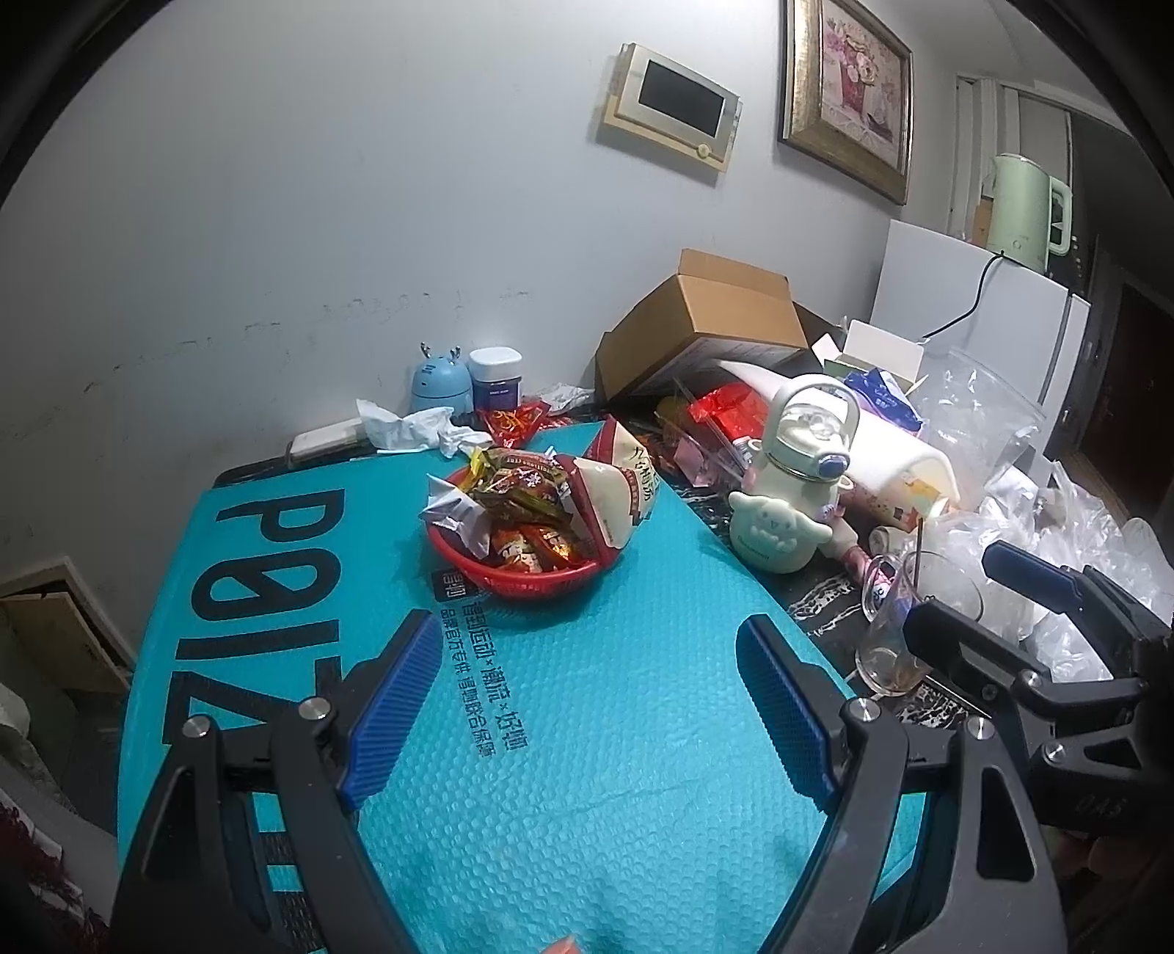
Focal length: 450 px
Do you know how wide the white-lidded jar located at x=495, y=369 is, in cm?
6.7

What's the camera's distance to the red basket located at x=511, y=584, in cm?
32.6

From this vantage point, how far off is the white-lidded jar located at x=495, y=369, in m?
0.581

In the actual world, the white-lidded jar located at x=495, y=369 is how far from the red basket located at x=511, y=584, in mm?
353

